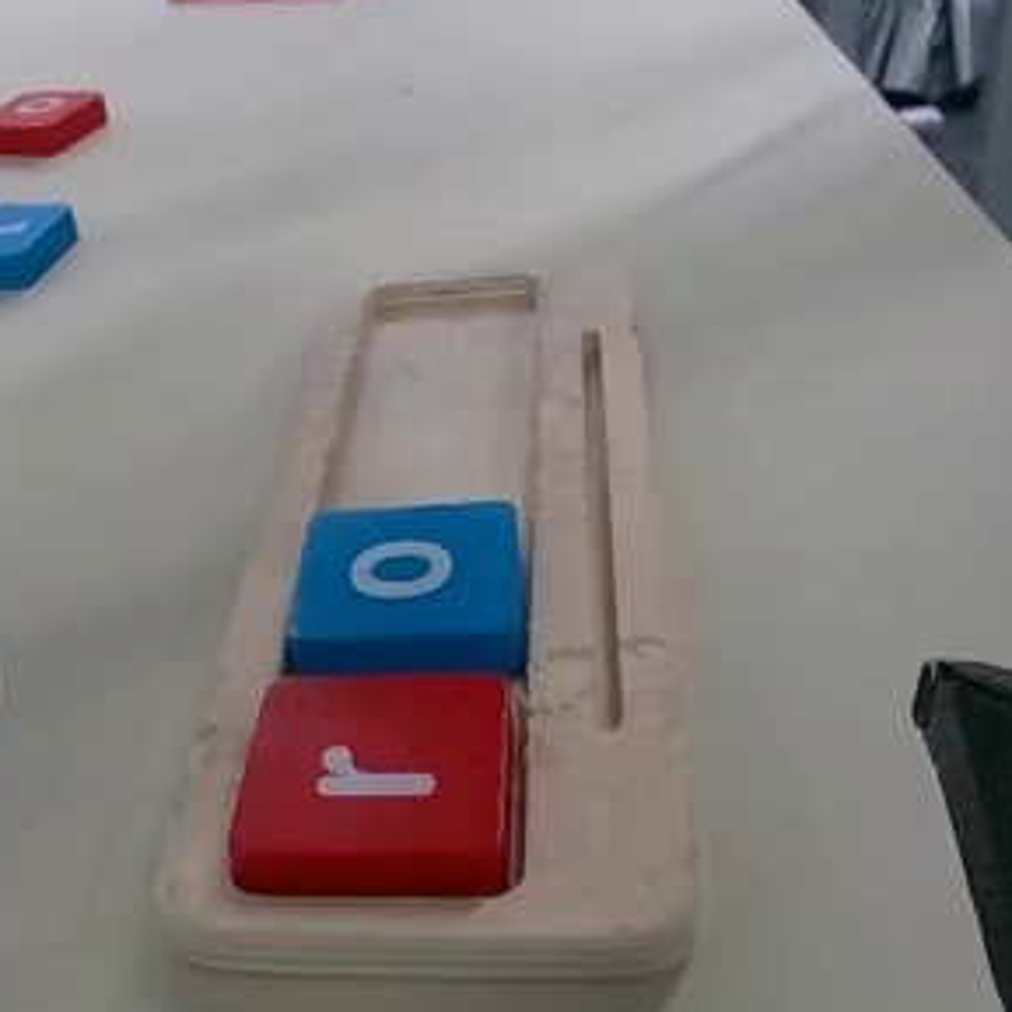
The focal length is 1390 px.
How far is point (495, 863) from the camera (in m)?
0.143
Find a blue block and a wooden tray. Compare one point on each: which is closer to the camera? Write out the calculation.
Blue block: at (400, 586), depth ≈ 18.2 cm
Wooden tray: at (470, 386), depth ≈ 24.0 cm
Depths: 18.2 < 24.0
Answer: blue block
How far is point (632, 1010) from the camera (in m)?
0.142
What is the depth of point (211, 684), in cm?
18.0
